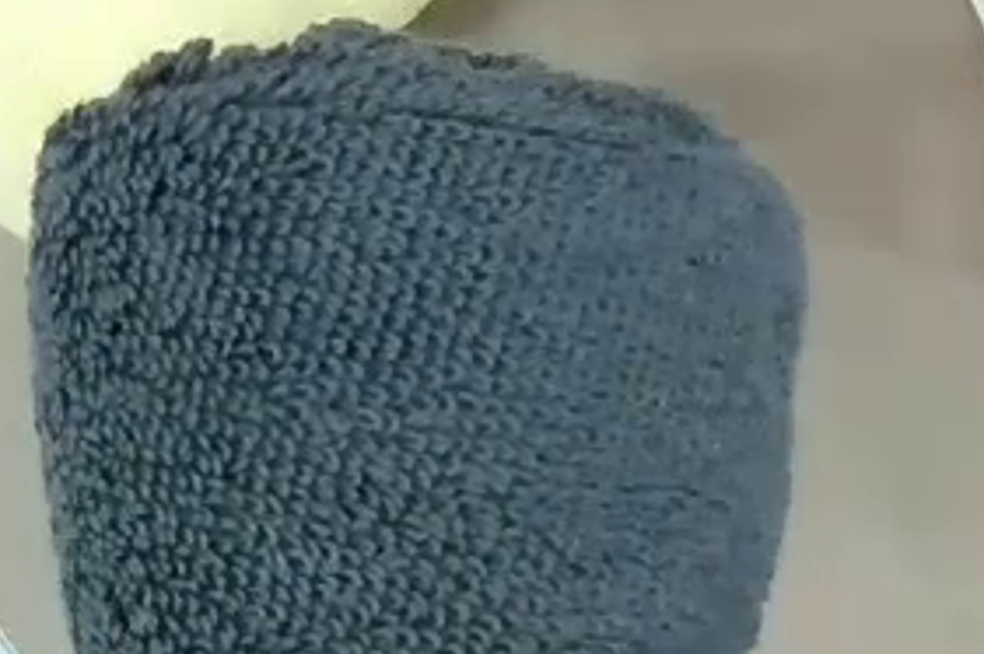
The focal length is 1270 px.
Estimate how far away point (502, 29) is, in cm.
30.3
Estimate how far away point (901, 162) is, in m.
0.313
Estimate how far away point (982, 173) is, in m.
0.314
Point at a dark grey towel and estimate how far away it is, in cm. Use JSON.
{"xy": [414, 330], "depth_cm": 9.6}
